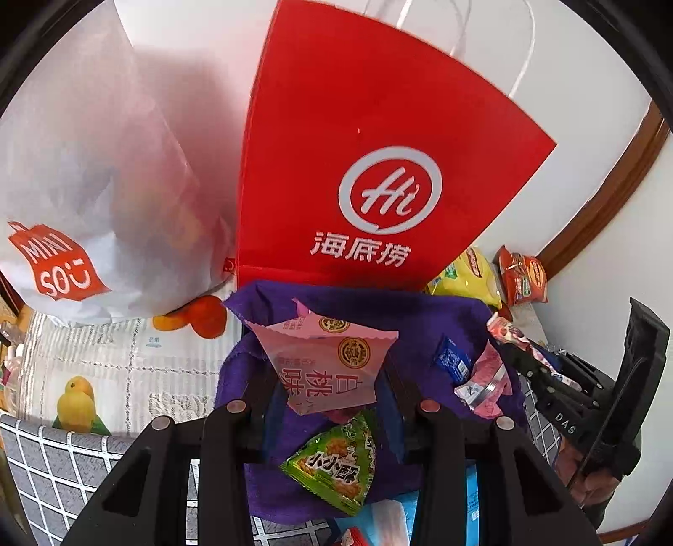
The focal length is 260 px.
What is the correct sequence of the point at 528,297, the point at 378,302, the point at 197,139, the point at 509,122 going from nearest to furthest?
the point at 509,122, the point at 197,139, the point at 378,302, the point at 528,297

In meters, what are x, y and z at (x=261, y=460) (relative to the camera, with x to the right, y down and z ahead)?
(-0.021, 0.050, 0.063)

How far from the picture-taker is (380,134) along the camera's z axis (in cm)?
14.0

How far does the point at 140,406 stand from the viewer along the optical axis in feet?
0.549

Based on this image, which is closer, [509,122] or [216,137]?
[509,122]

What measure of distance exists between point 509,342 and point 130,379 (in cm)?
34.8

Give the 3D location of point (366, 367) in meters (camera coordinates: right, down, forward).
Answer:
(0.013, 0.028, 0.093)

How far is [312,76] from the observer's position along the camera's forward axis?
4.03 inches

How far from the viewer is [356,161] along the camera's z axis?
15.7 cm

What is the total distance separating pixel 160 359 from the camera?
19.9 centimetres

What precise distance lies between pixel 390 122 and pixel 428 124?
2.6cm

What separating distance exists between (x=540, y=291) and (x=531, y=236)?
0.418 ft

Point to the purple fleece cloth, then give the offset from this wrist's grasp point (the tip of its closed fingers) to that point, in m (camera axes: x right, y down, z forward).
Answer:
(412,318), offset (0.099, -0.002, 0.176)

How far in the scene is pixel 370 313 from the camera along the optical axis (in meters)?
0.290

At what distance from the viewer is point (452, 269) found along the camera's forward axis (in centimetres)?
33.6

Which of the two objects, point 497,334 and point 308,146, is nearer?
point 308,146

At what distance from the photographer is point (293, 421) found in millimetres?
204

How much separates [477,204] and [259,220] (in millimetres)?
186
